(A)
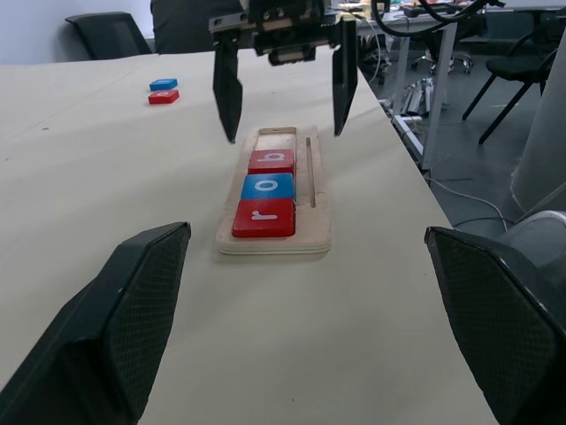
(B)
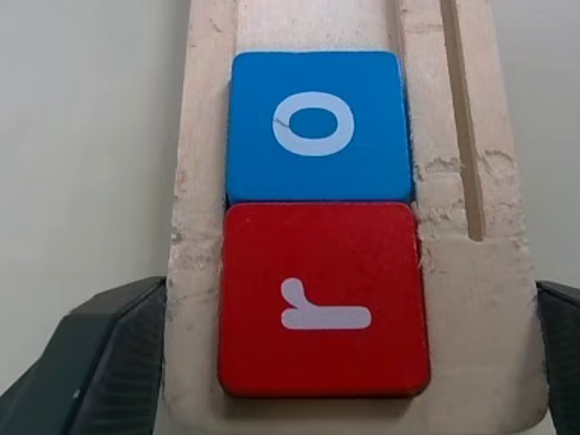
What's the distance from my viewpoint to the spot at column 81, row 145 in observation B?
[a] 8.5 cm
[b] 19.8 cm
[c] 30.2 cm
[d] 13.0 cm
d
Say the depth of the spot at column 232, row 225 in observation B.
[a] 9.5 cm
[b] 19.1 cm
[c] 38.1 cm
a
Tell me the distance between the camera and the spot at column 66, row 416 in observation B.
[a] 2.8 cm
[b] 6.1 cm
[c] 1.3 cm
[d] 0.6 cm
b
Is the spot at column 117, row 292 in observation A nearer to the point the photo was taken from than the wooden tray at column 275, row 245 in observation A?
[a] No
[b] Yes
b
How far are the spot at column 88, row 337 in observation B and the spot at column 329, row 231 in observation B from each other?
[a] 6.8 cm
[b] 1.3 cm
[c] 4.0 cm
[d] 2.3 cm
c
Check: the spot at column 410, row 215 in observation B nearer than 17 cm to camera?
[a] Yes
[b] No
a
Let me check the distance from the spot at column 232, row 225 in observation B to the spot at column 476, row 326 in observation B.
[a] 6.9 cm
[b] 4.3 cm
b
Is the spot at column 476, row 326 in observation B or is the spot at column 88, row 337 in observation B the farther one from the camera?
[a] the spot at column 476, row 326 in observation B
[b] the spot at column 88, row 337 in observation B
a
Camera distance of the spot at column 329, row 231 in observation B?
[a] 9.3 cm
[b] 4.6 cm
a
